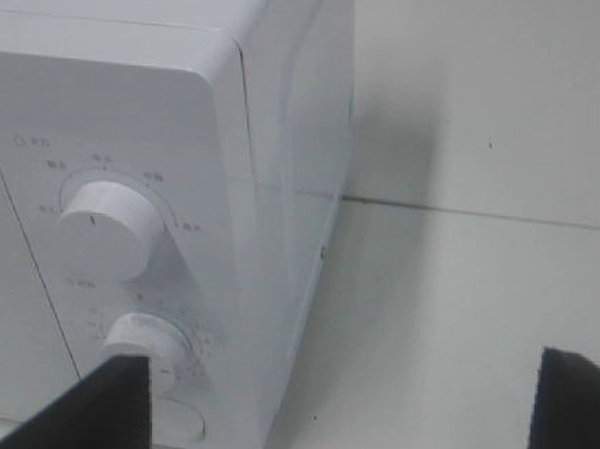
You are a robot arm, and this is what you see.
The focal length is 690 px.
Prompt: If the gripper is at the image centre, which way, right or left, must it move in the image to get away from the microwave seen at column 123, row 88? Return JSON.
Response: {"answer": "right"}

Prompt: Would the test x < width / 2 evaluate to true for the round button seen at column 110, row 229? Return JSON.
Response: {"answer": "yes"}

